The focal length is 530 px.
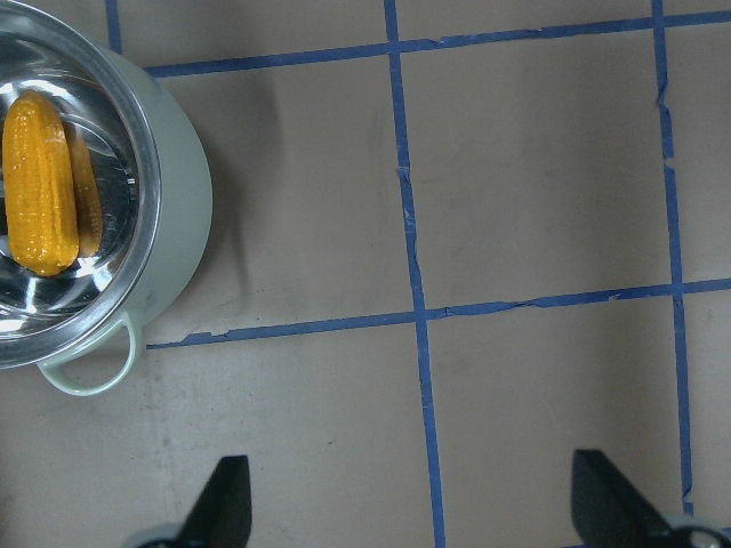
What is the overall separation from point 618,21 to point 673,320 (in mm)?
273

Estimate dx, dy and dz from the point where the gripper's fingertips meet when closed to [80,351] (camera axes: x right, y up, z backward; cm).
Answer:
(-20.6, 0.6, -19.2)

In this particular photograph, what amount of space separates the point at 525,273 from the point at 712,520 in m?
0.298

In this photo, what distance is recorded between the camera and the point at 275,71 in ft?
1.511

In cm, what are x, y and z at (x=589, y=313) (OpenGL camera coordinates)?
(19.8, -3.9, -48.1)

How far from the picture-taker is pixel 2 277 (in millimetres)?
414

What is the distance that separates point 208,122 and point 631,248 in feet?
1.292

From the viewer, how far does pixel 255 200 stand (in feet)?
1.538

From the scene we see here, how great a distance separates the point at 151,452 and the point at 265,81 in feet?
1.151

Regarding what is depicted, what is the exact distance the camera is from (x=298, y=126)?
46.5 centimetres

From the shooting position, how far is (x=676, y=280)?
0.481m

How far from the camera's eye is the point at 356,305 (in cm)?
47.7

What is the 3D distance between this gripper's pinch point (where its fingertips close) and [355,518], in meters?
0.373

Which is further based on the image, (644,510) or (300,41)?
(300,41)

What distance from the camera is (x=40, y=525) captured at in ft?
1.596

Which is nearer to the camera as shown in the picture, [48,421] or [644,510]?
[644,510]

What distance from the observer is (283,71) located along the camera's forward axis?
1.512ft

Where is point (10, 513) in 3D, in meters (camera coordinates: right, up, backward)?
(-0.336, -0.226, -0.485)

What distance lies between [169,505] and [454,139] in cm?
42.3

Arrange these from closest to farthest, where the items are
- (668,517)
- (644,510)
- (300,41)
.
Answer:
(644,510), (300,41), (668,517)

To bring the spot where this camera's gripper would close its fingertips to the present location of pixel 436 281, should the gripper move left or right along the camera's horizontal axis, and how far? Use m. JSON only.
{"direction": "right", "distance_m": 0.047}

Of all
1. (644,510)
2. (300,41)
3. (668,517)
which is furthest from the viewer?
(668,517)

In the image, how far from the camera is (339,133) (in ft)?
1.528

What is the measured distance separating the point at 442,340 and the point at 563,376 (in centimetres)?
11.7

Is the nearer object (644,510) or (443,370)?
(644,510)

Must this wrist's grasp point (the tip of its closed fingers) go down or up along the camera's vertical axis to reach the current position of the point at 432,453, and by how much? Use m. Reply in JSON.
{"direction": "down", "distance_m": 0.109}

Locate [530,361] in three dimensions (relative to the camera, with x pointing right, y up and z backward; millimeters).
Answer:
(145, -83, -483)
